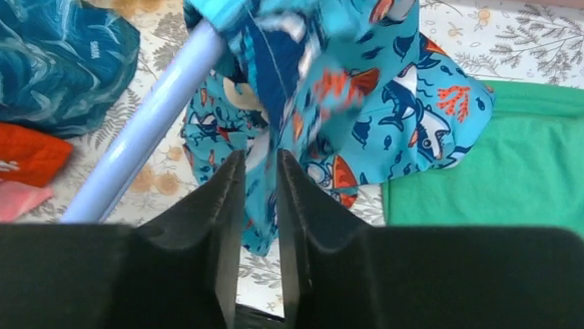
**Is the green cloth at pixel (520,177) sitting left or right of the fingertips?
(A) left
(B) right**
B

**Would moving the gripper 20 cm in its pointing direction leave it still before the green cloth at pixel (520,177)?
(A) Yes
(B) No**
B

